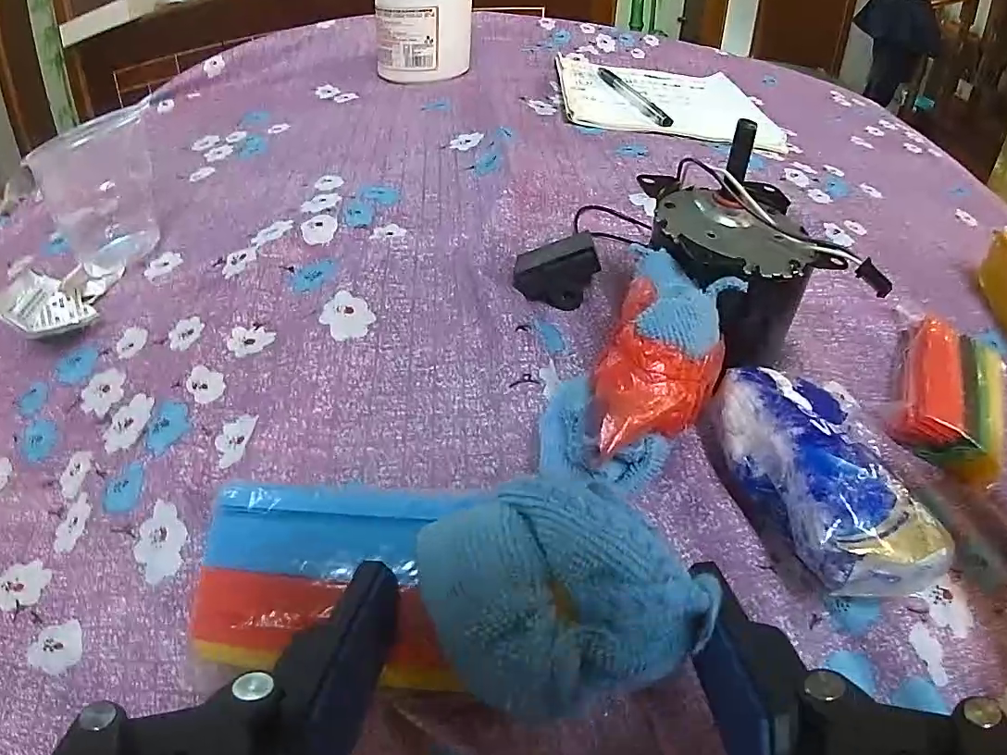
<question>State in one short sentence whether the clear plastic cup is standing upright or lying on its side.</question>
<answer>The clear plastic cup is standing upright.</answer>
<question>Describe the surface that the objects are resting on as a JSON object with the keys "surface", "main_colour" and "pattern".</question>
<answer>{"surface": "table covered with a cloth", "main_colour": "purple", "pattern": "white and blue flowers"}</answer>
<question>Any idea how wide the thing seen at (555, 611) is?</question>
<answer>~1.8 in</answer>
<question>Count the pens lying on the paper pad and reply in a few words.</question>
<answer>One pen</answer>
<question>I want to know how far the blue-white bag seen at (828, 495) is from the camera.</question>
<answer>~5.1 in</answer>
